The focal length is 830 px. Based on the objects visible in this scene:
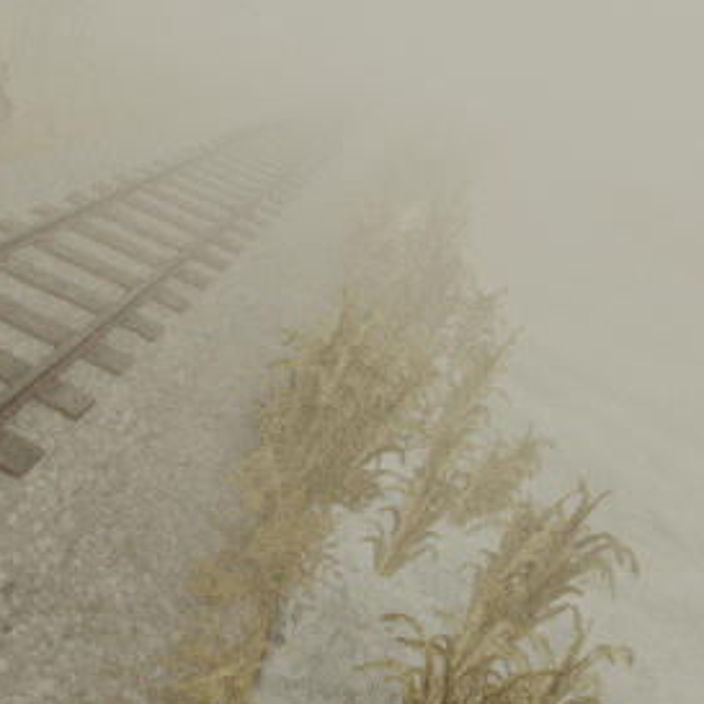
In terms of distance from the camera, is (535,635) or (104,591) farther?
(535,635)

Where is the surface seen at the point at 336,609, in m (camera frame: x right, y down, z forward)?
(-0.21, 2.19, 7.35)

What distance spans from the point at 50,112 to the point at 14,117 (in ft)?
2.41

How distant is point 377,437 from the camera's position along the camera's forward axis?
8207 mm

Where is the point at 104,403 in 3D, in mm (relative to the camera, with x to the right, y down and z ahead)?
(-2164, 437, 6899)

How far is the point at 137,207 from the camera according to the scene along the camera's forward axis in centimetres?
1191

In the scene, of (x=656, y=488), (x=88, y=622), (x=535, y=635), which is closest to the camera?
(x=88, y=622)

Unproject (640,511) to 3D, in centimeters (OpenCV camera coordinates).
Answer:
(376, 213, 1258)

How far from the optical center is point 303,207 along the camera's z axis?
1644cm

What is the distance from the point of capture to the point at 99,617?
503 cm

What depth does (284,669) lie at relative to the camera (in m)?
6.44

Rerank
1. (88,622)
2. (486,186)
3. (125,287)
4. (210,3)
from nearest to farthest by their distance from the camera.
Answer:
(88,622) < (125,287) < (486,186) < (210,3)

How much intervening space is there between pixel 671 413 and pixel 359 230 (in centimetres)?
723

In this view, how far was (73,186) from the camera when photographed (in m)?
11.6

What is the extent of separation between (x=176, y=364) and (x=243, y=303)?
264cm

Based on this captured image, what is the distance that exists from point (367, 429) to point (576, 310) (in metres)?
15.7

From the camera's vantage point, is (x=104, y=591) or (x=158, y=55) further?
(x=158, y=55)

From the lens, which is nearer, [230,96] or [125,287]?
[125,287]

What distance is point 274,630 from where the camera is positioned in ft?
21.8

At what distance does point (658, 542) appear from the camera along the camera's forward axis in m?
11.9
